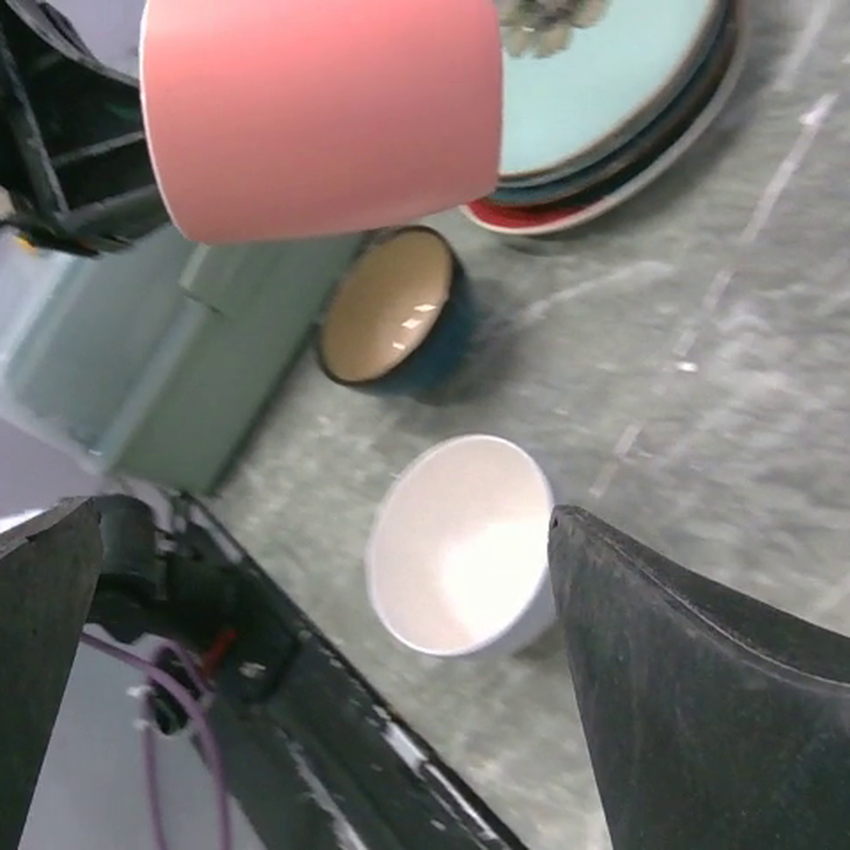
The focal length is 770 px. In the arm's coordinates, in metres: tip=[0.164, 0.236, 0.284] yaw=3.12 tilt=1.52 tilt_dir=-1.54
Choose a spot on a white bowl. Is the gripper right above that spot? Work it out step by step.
White bowl: at (459, 565)
Spot straight below the gripper: (816, 751)
Error right in the picture: about -0.143 m
Error up in the picture: about 0.118 m
Picture right, in the arm's axes = (cos(yaw), sin(yaw)) = (cos(3.12), sin(3.12)) = (-1.000, 0.022)
Picture up, in the arm's axes = (-sin(yaw), cos(yaw)) = (-0.022, -1.000)
Move = error right * picture right + error up * picture up = -0.143 * (-1.000, 0.022) + 0.118 * (-0.022, -1.000) = (0.140, -0.121) m
Target = tip + move = (0.164, 0.236) + (0.140, -0.121) = (0.304, 0.115) m
Length of the move = sqrt(0.140^2 + (-0.121)^2) = 0.185 m
Lined up (within 0.02 m)? 0.185 >= 0.02, so no
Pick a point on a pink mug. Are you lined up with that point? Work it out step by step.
Pink mug: at (323, 105)
Spot straight below the gripper: (816, 751)
Error right in the picture: about 0.005 m, after correcting for the viewing angle (in raw pixels, the point is left of the landing spot)
Error up in the picture: about 0.126 m
Picture right, in the arm's axes = (cos(yaw), sin(yaw)) = (cos(3.12), sin(3.12)) = (-1.000, 0.022)
Picture up, in the arm's axes = (-sin(yaw), cos(yaw)) = (-0.022, -1.000)
Move = error right * picture right + error up * picture up = 0.005 * (-1.000, 0.022) + 0.126 * (-0.022, -1.000) = (-0.008, -0.126) m
Target = tip + move = (0.164, 0.236) + (-0.008, -0.126) = (0.156, 0.110) m
Length of the move = sqrt((-0.008)^2 + (-0.126)^2) = 0.126 m
Lined up (within 0.02 m)? 0.126 >= 0.02, so no
